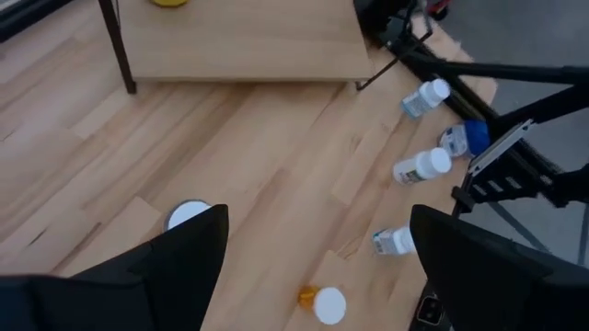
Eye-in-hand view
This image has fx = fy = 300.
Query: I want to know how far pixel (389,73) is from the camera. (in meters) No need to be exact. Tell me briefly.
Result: The distance from the camera to pixel (389,73) is 0.63 m.
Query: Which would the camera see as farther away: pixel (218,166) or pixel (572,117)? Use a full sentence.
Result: Of pixel (218,166) and pixel (572,117), the more remote from the camera is pixel (572,117).
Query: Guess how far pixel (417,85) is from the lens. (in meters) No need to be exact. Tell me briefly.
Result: By my estimate, pixel (417,85) is 0.66 m from the camera.
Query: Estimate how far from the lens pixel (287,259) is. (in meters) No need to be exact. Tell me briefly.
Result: The depth at pixel (287,259) is 0.45 m.
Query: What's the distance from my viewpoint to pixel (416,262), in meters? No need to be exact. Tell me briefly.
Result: Along the camera's viewing axis, pixel (416,262) is 0.54 m out.
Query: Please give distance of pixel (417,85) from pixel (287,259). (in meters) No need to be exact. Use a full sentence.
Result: Measured point to point, pixel (417,85) and pixel (287,259) are 0.48 m apart.
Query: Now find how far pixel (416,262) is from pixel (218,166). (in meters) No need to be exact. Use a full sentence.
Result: In the real scene, pixel (218,166) and pixel (416,262) are separated by 0.39 m, point to point.
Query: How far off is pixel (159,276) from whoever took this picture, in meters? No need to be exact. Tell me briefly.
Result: The range from the camera to pixel (159,276) is 0.06 m.
